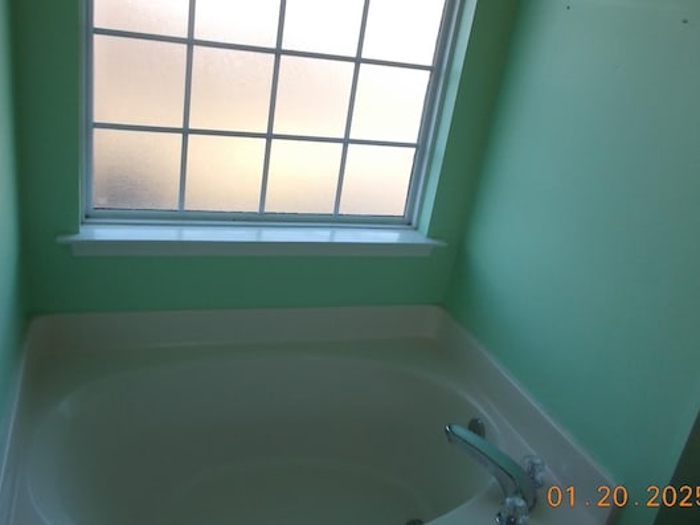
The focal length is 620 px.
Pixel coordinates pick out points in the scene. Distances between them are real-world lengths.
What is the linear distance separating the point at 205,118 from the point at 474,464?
120cm

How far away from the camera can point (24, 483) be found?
49.3 inches

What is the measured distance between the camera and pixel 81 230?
1658mm

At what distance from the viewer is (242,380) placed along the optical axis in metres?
1.86

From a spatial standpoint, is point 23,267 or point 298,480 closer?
point 23,267

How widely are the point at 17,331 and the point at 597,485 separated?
141 centimetres

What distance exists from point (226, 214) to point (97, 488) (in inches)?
32.3

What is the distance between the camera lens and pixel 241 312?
74.3 inches

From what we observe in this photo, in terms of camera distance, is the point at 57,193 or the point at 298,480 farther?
the point at 298,480

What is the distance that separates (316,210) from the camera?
1.96 metres

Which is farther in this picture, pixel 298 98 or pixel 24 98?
pixel 298 98

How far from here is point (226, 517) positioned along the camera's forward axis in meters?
1.75

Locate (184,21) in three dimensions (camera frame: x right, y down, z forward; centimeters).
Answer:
(-44, -64, 162)

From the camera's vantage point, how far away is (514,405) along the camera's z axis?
170 centimetres

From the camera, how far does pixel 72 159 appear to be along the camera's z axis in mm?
1559

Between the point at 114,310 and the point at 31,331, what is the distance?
22cm

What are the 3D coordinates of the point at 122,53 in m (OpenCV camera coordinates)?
(-0.60, -0.55, 1.59)

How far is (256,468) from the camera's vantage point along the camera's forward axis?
6.22 feet

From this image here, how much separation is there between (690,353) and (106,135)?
1478mm

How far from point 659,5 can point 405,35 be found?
735 millimetres

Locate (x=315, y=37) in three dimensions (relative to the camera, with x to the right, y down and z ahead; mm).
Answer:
(-99, -641, 1754)
